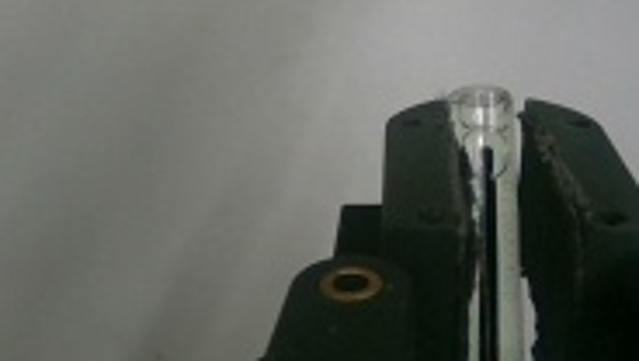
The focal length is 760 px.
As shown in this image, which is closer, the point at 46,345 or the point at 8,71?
the point at 46,345

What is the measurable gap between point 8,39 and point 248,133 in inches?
2.33

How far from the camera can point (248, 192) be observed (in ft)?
0.559

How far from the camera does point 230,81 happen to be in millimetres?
180

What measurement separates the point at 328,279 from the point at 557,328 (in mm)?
26

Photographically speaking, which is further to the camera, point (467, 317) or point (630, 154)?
point (630, 154)

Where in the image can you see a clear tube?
(484, 223)

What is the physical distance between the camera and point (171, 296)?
0.531ft

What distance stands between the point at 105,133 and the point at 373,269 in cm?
11.4

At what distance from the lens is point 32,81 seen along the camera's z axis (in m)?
0.178

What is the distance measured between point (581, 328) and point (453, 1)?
0.430 feet

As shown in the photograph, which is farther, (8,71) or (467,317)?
(8,71)

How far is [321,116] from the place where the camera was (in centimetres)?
17.7

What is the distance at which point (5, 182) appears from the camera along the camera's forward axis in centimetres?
16.9

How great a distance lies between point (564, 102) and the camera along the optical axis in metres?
0.181

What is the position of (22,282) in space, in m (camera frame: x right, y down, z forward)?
(-0.058, 0.020, 0.162)

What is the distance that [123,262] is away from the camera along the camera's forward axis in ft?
0.538

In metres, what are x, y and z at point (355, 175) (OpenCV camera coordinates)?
(0.009, -0.001, 0.173)
